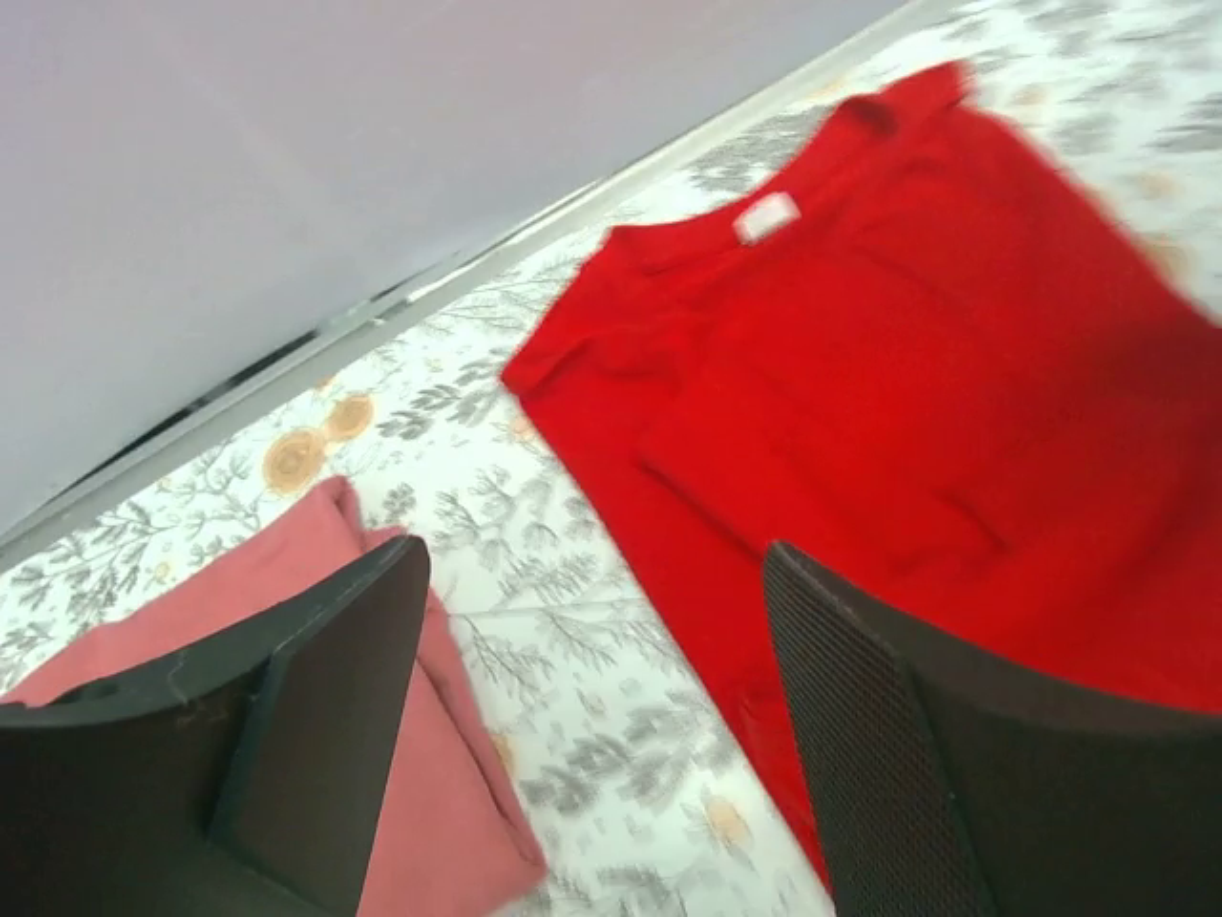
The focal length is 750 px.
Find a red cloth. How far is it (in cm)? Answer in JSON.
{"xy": [940, 386], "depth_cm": 31.4}
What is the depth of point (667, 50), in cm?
39.5
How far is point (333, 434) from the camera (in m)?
0.41
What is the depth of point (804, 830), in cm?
27.5
